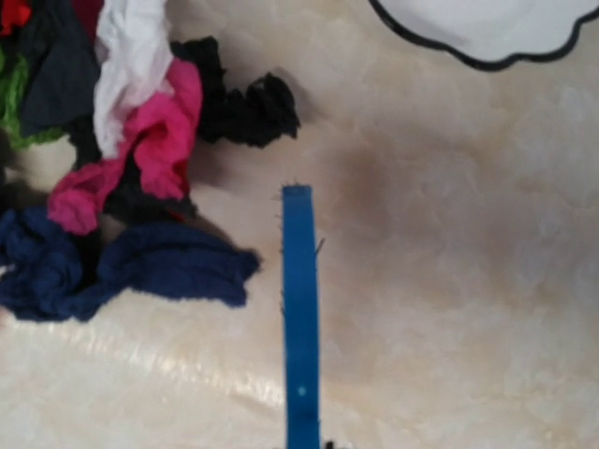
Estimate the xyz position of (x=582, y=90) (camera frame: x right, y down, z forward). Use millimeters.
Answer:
(151, -71, 223)

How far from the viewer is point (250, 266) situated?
0.203 metres

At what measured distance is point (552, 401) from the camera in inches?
9.37

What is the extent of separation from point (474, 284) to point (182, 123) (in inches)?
6.20

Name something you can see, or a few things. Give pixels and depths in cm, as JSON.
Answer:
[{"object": "white plate", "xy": [477, 28], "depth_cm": 20.3}, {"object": "blue brush", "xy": [299, 309], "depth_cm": 10.2}]

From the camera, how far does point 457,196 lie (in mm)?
217

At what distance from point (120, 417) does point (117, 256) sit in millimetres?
81

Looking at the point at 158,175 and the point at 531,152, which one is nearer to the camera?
the point at 158,175

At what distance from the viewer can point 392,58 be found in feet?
0.679

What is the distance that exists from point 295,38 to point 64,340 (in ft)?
0.548

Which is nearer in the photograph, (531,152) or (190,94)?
(190,94)

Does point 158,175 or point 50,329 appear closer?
point 158,175

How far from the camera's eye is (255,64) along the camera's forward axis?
19.8cm

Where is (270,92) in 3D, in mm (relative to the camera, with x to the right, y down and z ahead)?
(-10, -53, 188)

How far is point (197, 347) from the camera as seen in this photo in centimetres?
20.5

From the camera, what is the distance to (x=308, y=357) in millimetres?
100

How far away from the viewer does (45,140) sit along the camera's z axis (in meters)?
0.180
